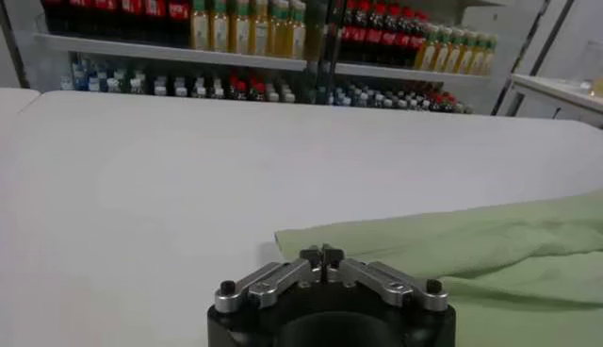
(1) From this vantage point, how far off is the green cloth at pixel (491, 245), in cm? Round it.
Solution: 31 cm
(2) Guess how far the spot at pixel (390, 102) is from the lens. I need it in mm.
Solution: 1451 mm
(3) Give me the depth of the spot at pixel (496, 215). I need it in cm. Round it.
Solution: 37 cm
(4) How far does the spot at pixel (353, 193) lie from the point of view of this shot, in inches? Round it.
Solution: 14 in
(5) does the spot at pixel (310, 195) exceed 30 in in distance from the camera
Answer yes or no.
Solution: no
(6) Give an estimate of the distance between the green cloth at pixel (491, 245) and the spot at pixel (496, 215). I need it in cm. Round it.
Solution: 7 cm
